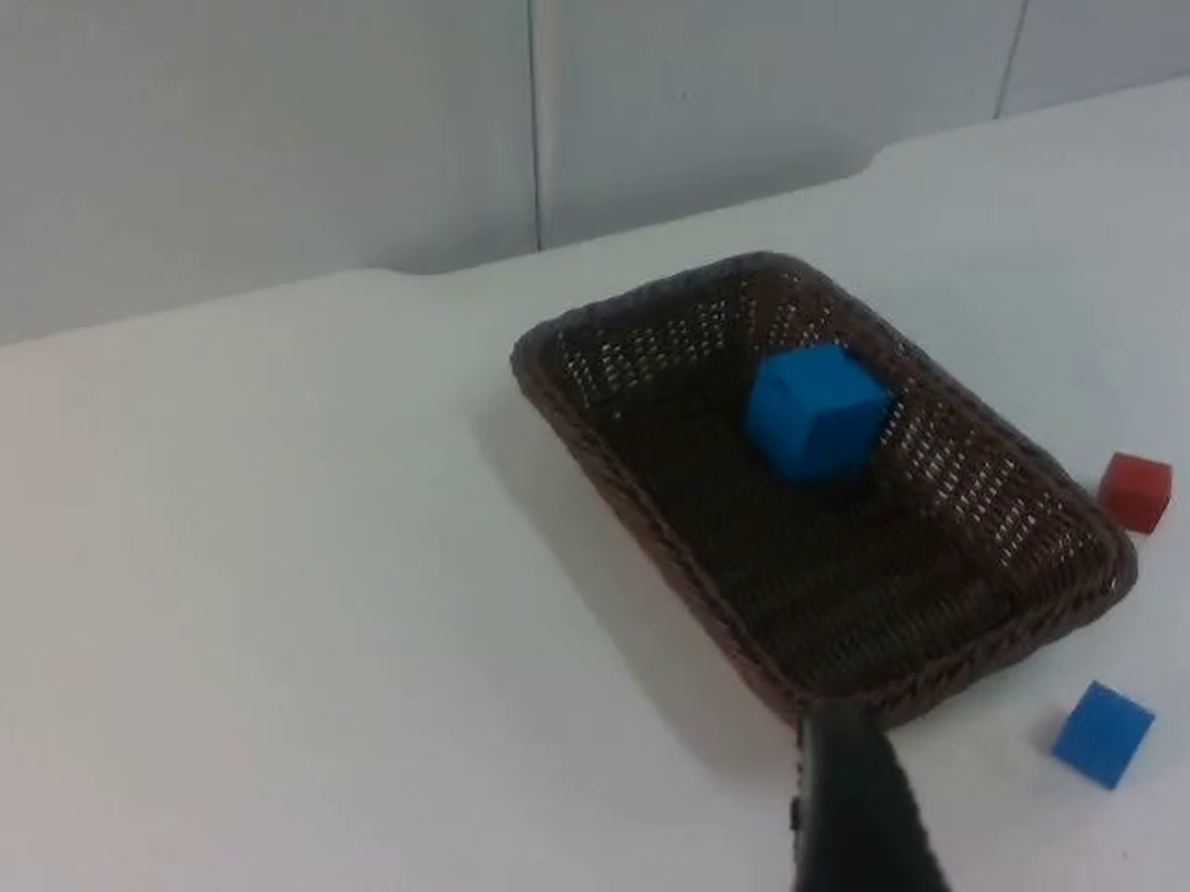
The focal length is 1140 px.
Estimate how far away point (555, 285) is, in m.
0.765
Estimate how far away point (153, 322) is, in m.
0.728
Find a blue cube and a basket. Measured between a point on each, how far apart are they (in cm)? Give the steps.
Blue cube: at (817, 409), depth ≈ 57.5 cm
Basket: at (614, 474), depth ≈ 54.1 cm
Gap across the image ≈ 10.8 cm
Depth gap = 57.5 - 54.1 = 3.4 cm
Total distance = sqrt(gap across the image^2 + depth gap^2) = sqrt(10.8^2 + 3.4^2) = 11.3 cm
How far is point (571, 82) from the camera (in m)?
0.747
